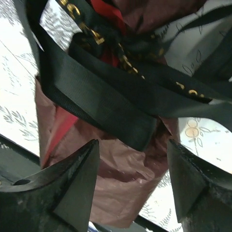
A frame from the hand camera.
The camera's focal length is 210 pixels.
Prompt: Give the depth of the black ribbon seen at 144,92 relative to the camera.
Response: The range from the camera to the black ribbon seen at 144,92 is 12.6 cm.

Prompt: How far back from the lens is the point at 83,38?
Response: The distance from the camera to the point at 83,38 is 12.6 cm.

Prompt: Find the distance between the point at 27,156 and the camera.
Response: In camera coordinates, the point at 27,156 has a depth of 30.6 cm.

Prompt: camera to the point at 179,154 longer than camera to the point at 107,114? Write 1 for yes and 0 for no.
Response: 0

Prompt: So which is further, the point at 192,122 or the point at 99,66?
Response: When the point at 192,122 and the point at 99,66 are compared by camera distance, the farther is the point at 192,122.

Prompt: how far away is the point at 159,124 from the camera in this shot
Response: Looking through the camera, the point at 159,124 is about 16.9 cm away.

